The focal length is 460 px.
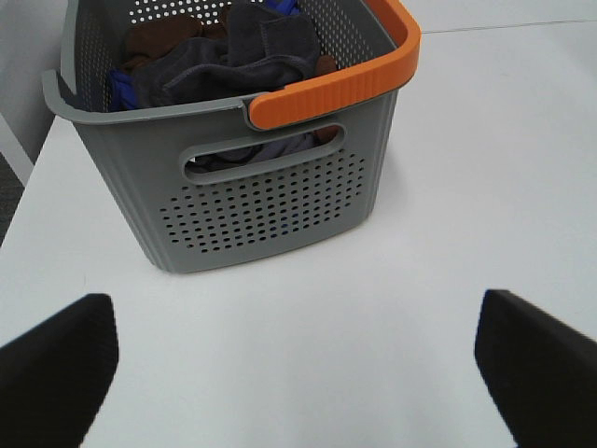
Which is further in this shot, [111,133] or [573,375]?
[111,133]

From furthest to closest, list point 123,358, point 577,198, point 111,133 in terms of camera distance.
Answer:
point 577,198
point 123,358
point 111,133

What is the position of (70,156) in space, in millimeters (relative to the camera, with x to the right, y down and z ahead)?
(-266, -56, 547)

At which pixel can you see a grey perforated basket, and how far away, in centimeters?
[271, 219], 39.1 centimeters

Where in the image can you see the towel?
(247, 56)

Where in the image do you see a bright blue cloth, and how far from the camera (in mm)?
[119,89], 502 mm

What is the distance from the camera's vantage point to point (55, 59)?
649mm

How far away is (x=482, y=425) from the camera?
334mm

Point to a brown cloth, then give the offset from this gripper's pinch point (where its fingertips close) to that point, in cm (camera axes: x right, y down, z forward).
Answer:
(159, 35), offset (-16.9, -24.0, 45.4)

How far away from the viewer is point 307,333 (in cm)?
38.6

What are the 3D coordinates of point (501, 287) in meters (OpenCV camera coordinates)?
(0.181, 0.074, 0.409)

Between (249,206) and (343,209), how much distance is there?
9.5 centimetres

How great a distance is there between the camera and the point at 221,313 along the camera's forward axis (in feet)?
1.319

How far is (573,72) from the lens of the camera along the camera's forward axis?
627 mm

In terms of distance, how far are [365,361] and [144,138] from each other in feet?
0.779

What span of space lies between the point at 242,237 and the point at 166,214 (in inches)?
2.85

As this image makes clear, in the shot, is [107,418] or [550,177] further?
[550,177]

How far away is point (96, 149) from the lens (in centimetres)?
30.1

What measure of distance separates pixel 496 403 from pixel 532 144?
0.489 metres

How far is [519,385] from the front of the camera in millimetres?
103

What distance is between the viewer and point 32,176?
52.6 cm
